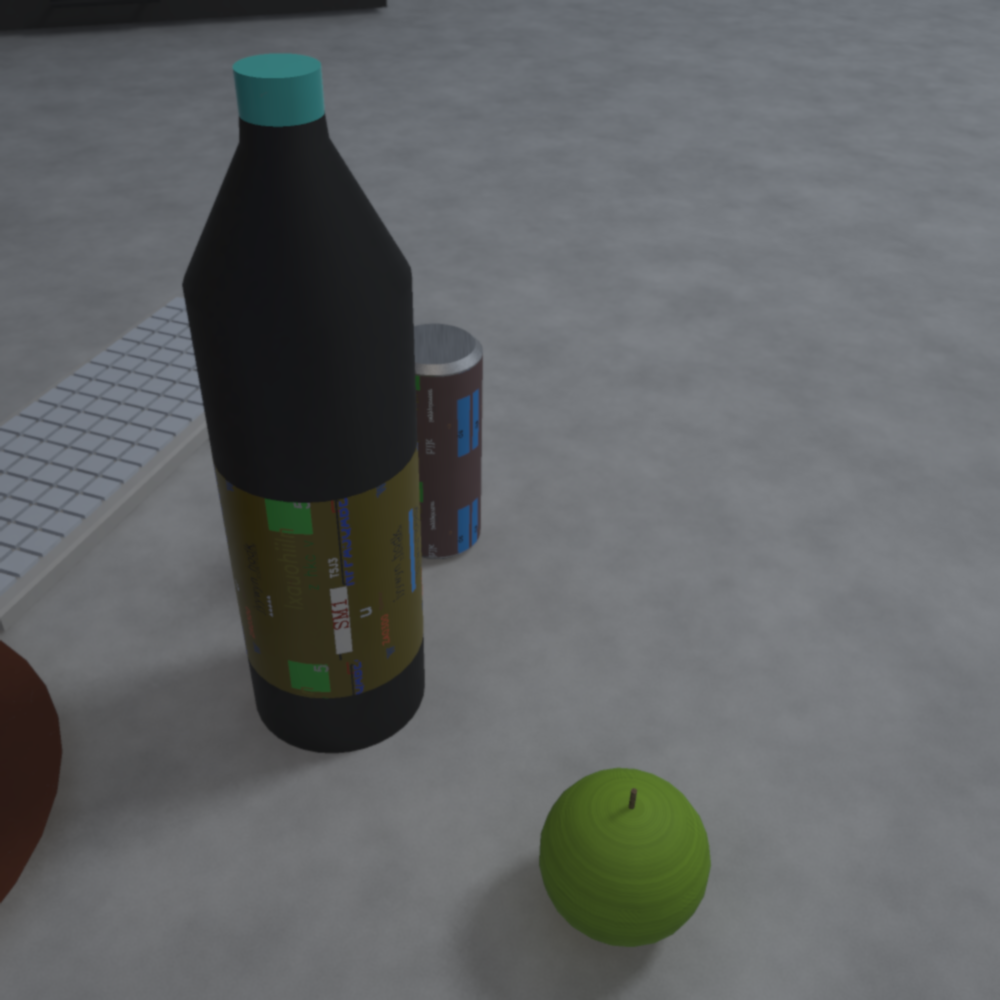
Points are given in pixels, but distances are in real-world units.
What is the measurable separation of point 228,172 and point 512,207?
71.7 cm

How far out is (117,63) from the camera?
143.3 centimetres

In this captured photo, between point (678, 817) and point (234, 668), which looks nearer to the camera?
point (678, 817)

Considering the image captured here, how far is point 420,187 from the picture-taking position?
110.4 centimetres

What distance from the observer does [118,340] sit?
0.802 metres

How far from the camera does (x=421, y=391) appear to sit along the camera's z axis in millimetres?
560

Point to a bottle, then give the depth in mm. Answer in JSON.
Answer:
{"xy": [311, 420], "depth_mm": 401}

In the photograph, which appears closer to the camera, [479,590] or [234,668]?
[234,668]

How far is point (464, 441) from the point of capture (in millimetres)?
586

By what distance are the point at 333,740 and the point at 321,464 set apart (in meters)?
0.164

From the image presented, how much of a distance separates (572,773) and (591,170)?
809 mm

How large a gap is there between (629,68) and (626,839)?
1.289m

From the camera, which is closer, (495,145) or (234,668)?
(234,668)

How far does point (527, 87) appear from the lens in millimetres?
1386

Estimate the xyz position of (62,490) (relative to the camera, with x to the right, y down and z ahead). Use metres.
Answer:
(-0.270, -0.006, 0.653)

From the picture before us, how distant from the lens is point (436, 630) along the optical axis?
58.8 cm

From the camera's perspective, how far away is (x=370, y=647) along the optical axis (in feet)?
1.584

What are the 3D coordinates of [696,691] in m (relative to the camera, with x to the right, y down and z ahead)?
(0.103, 0.100, 0.556)
